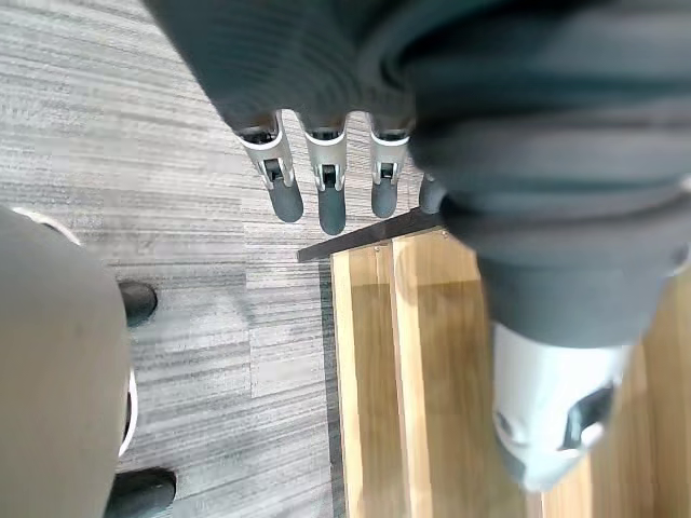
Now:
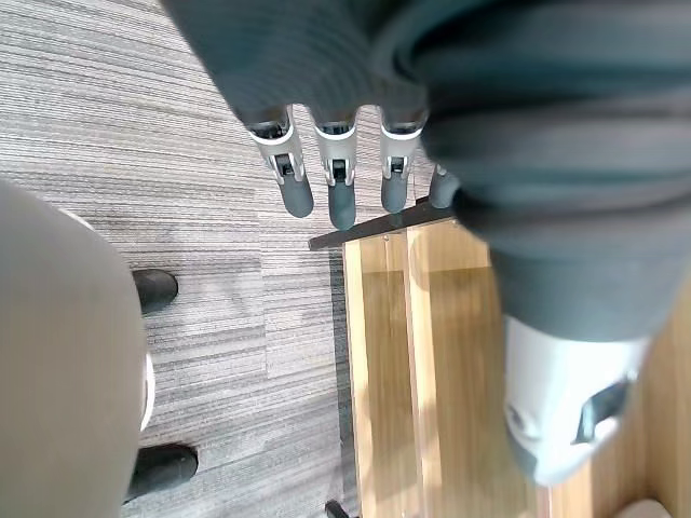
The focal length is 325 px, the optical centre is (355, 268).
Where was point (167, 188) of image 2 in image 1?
[148, 198]
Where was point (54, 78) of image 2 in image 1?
[33, 86]
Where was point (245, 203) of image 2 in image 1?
[230, 213]
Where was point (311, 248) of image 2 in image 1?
[299, 260]
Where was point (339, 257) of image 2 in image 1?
[328, 269]
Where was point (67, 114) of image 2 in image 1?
[45, 124]
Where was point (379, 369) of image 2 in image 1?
[370, 388]
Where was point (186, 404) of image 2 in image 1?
[164, 426]
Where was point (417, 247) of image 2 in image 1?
[404, 260]
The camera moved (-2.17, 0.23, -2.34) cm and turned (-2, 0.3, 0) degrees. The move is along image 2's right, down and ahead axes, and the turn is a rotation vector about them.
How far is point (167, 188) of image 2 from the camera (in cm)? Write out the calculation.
Same point in image 1: (148, 198)
Lens distortion: small
With the camera's turn undone = (148, 198) rotated by (2, -0.3, 0) degrees = (144, 186)
Disparity in x = 144 − 167 = -23 px
Pixels from centre = 144 − 355 = -211 px
Depth = (focal length × move right − pixels from centre × move ahead) ÷ disparity = (325 × (-2.17) − (-211) × (-2.34)) ÷ (-23) = (-705.25 − 493.74) ÷ (-23) = -1198.99 ÷ (-23) = 52.1 cm
